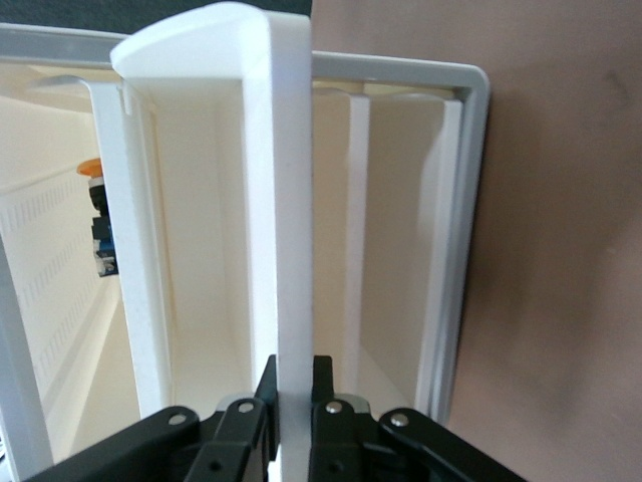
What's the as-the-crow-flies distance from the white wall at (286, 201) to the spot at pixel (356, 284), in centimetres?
Best guess: 15.8 cm.
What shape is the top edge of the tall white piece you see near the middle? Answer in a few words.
Curved, like an arc
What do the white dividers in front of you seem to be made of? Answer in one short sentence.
They seem to be made of plastic.
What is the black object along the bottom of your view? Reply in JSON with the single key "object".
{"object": "robot gripper"}
